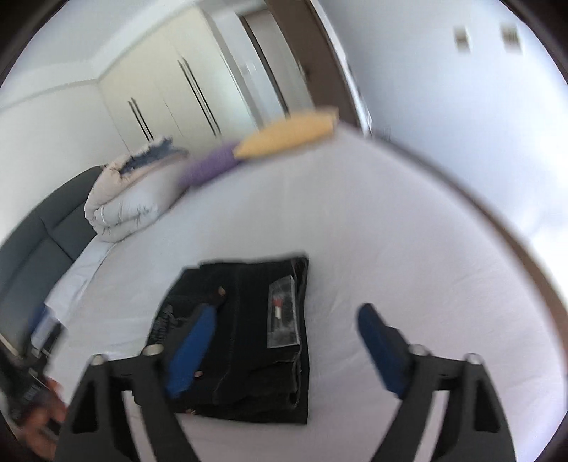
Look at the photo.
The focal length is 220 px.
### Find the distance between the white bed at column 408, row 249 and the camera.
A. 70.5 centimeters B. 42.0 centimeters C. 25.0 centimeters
C

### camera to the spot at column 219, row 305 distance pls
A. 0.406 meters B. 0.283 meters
B

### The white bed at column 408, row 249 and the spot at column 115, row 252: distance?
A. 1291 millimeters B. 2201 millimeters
A

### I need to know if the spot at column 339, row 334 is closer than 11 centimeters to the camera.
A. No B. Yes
A

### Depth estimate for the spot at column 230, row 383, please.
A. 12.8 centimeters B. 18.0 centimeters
B

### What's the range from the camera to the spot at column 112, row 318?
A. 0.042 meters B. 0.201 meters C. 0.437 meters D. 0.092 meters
C

